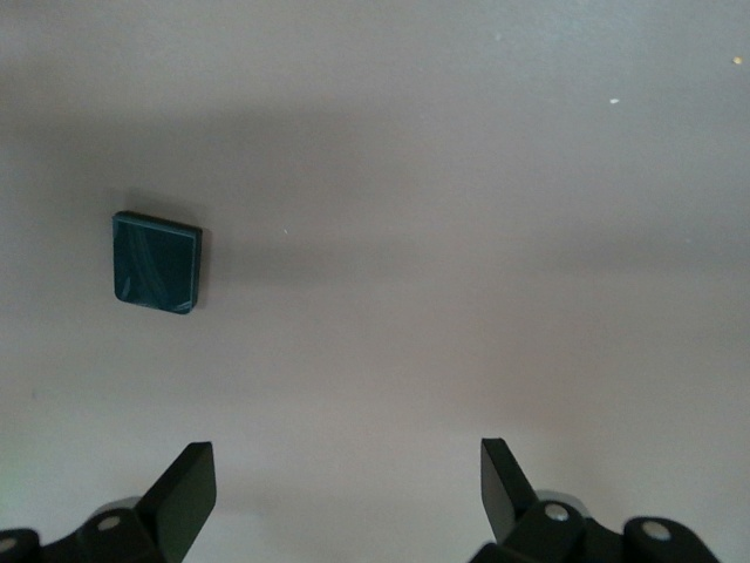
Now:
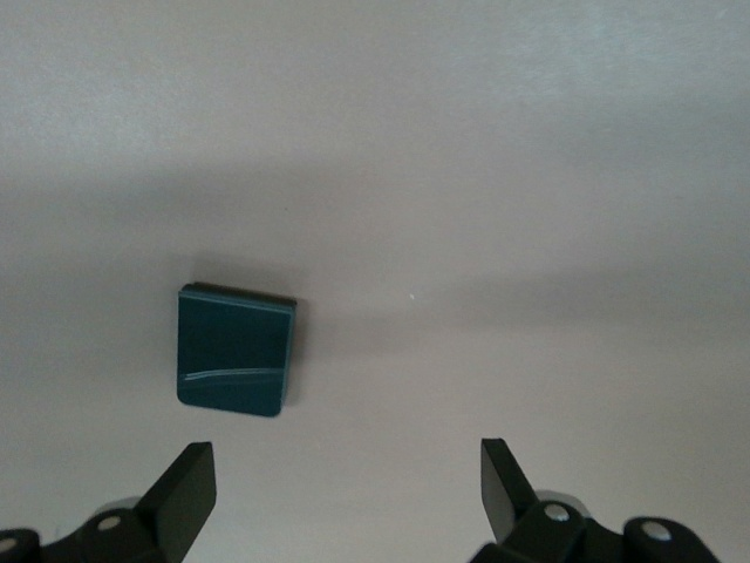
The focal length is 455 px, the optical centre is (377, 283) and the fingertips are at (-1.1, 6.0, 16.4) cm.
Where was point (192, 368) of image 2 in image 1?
[125, 274]
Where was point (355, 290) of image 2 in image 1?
[245, 224]
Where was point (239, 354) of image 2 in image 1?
[158, 266]
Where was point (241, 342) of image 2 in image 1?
[159, 257]
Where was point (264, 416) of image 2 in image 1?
[179, 314]
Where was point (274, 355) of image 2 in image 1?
[184, 269]
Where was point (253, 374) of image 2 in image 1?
[170, 282]
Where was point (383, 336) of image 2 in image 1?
[267, 260]
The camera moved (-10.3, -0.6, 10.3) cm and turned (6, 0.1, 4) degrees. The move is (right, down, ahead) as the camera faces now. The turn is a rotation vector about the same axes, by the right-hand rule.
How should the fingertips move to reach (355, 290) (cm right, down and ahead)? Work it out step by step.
Same point in image 1: (245, 224)
Lens distortion: small
With the camera's turn undone = (245, 224) rotated by (-6, -0.1, -4) degrees = (243, 281)
Disparity in x = 243 - 355 = -112 px
Pixels from centre = 243 - 377 = -134 px
Depth = (focal length · move right - pixels from centre · move ahead) / disparity = (455 · (-10.3) - (-134) · 10.3) / (-112) = (-4686.5 - (-1380.2)) / (-112) = -3306.3 / (-112) = 29.5 cm
Right of the camera = (x - centre x) · depth / focal length = (355 - 377) · 29.5 / 455 = -1.4 cm
Down from the camera = (y - centre y) · depth / focal length = (290 - 283) · 29.5 / 455 = 0.5 cm
Offset = (right, down, depth) - fingertips = (-1.4, 0.5, 29.5) - (-1.1, 6.0, 16.4) = (-0.3, -5.5, 13.1) cm
Is that point where the fingertips would close? no
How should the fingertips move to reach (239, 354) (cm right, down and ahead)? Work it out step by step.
Same point in image 1: (158, 266)
Lens distortion: small
With the camera's turn undone = (158, 266) rotated by (-6, -0.1, -4) degrees = (157, 329)
Disparity in x = 157 - 239 = -82 px
Pixels from centre = 157 - 377 = -220 px
Depth = (focal length · move right - pixels from centre · move ahead) / disparity = (455 · (-10.3) - (-220) · 10.3) / (-82) = (-4686.5 - (-2266)) / (-82) = -2420.5 / (-82) = 29.5 cm
Right of the camera = (x - centre x) · depth / focal length = (239 - 377) · 29.5 / 455 = -8.9 cm
Down from the camera = (y - centre y) · depth / focal length = (354 - 283) · 29.5 / 455 = 4.6 cm
Offset = (right, down, depth) - fingertips = (-8.9, 4.6, 29.5) - (-1.1, 6.0, 16.4) = (-7.8, -1.4, 13.1) cm
Is that point where the fingertips would close? no
